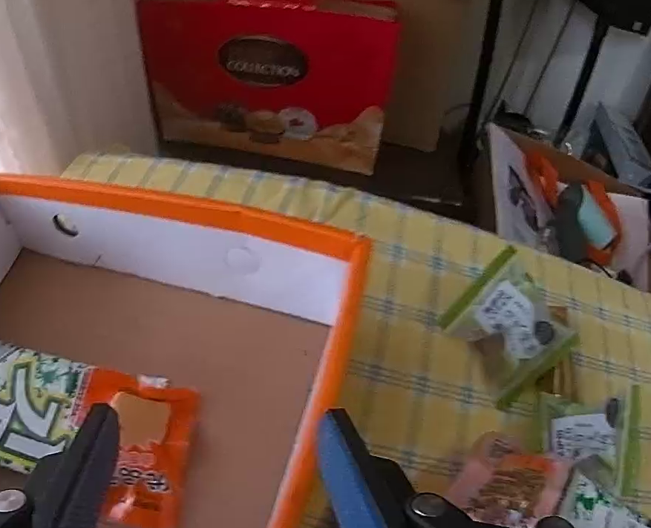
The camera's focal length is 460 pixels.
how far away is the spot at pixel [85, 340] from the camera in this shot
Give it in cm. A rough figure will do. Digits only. 24
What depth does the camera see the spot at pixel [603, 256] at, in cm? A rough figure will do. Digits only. 61
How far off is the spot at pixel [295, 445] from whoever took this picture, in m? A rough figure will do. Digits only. 0.22
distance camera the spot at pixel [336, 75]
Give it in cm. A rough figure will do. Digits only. 54
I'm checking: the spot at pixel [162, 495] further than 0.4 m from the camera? nope
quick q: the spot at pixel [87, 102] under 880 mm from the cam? yep
